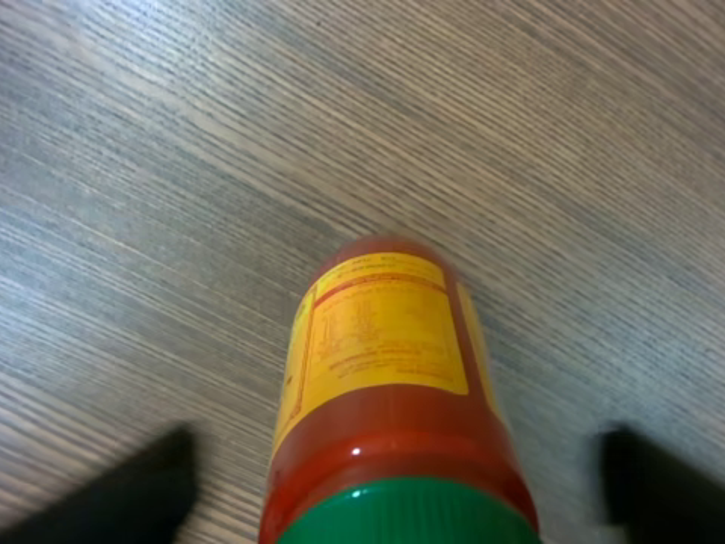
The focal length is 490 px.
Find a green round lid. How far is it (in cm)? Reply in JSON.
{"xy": [393, 511], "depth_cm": 8.1}
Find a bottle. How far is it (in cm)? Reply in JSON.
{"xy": [396, 467], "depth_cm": 8.7}
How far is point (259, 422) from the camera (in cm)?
21.6
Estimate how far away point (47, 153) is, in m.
0.186
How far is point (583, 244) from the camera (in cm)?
20.5
